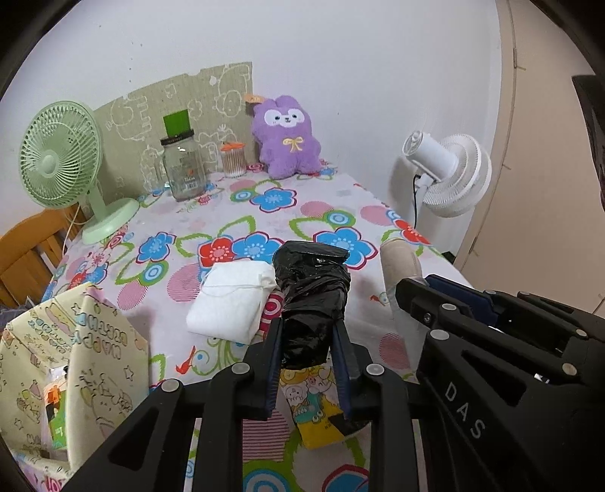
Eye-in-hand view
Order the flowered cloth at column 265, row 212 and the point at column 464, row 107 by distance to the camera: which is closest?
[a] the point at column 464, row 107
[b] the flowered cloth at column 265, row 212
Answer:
[b]
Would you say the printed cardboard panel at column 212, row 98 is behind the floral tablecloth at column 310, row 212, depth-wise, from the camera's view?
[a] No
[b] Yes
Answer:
[b]
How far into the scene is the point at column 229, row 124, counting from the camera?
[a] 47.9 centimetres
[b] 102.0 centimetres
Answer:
[a]
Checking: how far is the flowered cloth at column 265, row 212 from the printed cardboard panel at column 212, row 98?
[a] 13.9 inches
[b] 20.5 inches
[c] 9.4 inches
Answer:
[a]
